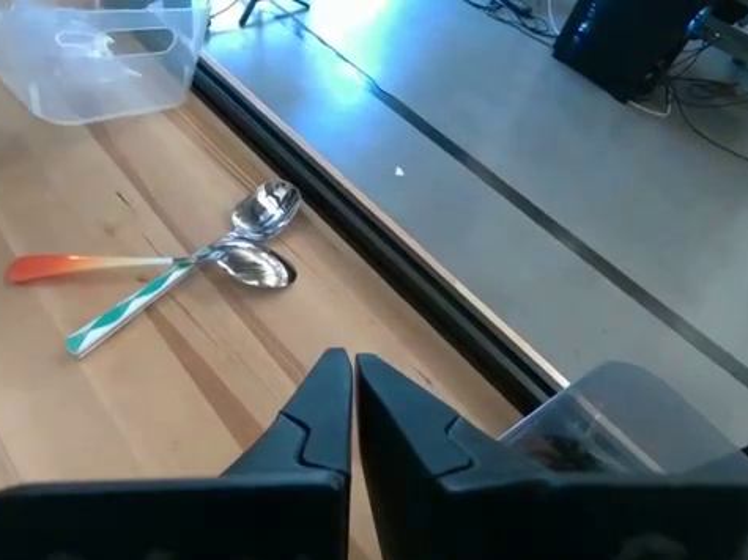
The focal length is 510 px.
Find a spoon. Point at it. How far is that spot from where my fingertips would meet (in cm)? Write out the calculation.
Where the fingertips would meet: pixel (365, 369), depth ≈ 10.9 cm
Spoon: pixel (265, 211), depth ≈ 33.9 cm
Ahead = object depth − fingertip depth = 33.9 − 10.9 = 23.0 cm
Right of the fingertips ≈ -4.4 cm
Down from the fingertips ≈ -6.6 cm
Total distance = √(ahead² + right² + down²) = √(23.0² + (-4.4)² + (-6.6)²) = 24.3 cm
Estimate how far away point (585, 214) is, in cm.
181.6
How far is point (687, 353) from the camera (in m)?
1.496
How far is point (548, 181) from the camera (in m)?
1.906
